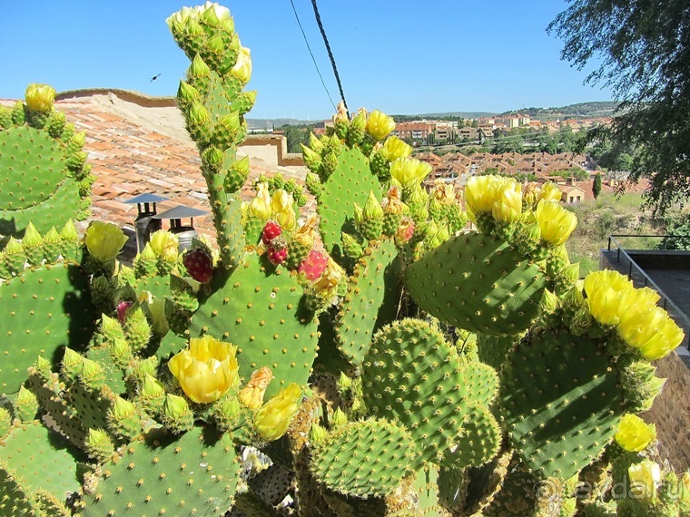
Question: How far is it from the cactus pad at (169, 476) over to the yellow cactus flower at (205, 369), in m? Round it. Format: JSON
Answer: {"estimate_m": 0.15}

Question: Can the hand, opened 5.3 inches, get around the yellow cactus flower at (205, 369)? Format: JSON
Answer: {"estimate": true}

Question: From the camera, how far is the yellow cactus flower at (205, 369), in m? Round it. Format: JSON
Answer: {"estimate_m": 1.01}

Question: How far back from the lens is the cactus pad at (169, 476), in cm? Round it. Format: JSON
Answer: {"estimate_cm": 105}

